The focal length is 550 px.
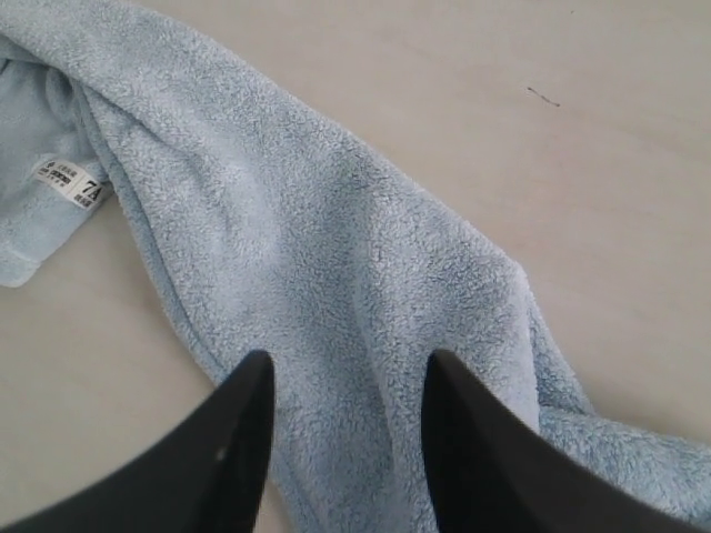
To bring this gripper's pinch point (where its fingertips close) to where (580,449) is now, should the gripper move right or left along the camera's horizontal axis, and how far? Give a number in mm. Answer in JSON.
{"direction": "right", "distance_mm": 102}

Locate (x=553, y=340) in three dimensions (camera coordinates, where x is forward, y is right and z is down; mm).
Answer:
(281, 102, 50)

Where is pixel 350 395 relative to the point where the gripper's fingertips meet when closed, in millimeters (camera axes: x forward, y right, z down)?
(160, -1, 47)

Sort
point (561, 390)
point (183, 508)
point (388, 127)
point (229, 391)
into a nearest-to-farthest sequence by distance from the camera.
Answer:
point (183, 508) → point (229, 391) → point (561, 390) → point (388, 127)

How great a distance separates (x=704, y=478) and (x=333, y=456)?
6.49 inches

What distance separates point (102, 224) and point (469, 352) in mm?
255

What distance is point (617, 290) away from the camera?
284mm

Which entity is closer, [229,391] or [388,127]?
[229,391]

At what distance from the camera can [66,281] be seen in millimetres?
360

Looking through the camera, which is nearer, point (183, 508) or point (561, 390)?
point (183, 508)

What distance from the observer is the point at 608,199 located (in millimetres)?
300

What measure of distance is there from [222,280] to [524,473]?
9.70 inches

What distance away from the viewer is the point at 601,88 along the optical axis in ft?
1.06

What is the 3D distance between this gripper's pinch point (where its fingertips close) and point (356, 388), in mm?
166

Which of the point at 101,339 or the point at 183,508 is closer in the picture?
the point at 183,508

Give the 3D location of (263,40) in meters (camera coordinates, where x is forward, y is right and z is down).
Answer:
(0.387, -0.063, -0.141)

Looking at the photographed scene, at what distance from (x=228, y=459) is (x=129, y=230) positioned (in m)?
0.31

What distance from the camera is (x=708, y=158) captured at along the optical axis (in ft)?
0.97

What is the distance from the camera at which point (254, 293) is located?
11.92 inches

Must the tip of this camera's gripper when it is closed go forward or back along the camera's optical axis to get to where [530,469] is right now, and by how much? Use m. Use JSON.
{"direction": "back", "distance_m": 0.046}

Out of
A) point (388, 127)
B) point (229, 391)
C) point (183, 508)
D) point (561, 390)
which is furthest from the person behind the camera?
point (388, 127)

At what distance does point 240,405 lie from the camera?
0.296 feet

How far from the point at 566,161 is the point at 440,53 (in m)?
0.11

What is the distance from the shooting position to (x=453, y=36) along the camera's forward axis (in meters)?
0.36

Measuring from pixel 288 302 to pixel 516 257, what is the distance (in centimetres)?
12.7

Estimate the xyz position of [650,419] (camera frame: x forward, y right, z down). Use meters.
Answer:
(0.263, 0.141, 0.084)

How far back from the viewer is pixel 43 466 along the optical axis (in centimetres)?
32.4
